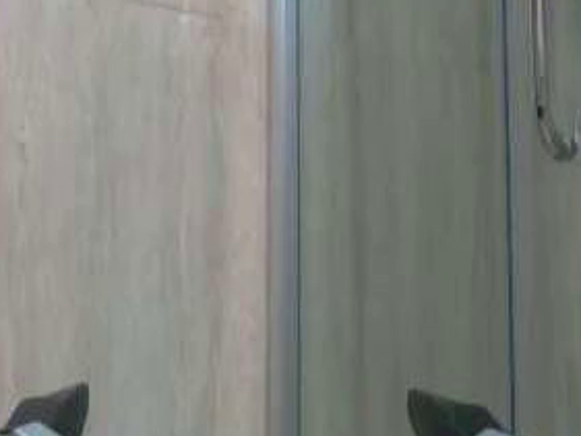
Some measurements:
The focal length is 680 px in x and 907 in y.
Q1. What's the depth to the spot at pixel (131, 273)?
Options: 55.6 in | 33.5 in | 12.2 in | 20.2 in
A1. 33.5 in

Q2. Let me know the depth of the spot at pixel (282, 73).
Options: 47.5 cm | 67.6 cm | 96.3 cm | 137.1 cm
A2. 96.3 cm

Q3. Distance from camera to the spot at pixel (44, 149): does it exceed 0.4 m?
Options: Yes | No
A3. Yes

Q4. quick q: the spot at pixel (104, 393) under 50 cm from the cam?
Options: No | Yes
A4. No

